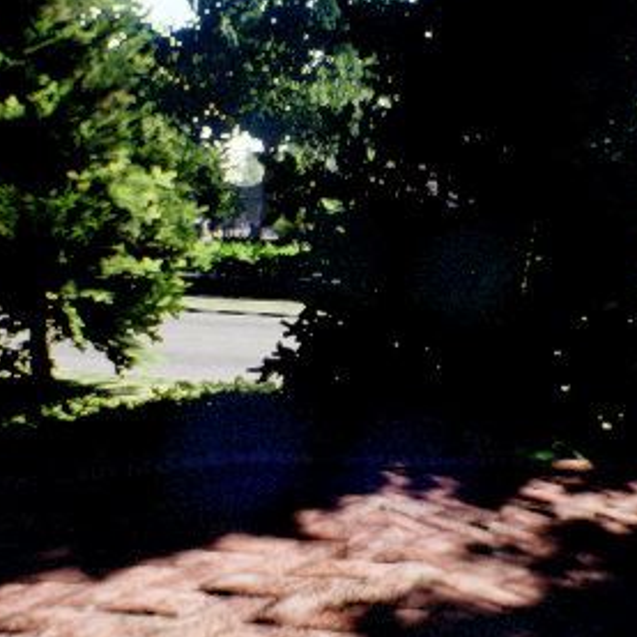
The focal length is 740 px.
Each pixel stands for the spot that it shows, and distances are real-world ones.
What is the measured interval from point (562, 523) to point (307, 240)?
4.50 m

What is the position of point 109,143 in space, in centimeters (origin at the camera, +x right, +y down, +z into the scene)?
(-252, -208, 927)

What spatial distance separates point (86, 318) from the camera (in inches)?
326

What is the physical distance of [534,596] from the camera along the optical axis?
316cm

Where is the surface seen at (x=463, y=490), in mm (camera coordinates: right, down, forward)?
(899, 1079, 4433)

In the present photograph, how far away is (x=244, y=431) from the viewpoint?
541cm

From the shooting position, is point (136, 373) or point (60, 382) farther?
point (136, 373)

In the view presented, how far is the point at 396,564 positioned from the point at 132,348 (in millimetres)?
5975

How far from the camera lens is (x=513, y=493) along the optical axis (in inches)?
176

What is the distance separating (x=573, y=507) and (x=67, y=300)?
5.62 meters

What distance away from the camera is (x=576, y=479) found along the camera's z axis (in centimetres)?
479

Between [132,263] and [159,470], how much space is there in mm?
4729

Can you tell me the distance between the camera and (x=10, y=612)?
301cm

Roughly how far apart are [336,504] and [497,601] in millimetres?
1213

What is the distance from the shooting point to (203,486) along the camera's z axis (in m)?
4.36

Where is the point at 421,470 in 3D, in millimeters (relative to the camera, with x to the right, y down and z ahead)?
(685, 1011, 4729)

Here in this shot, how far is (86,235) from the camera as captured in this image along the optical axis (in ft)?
24.2

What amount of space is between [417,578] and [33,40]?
6.88m

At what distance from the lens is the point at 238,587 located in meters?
3.19
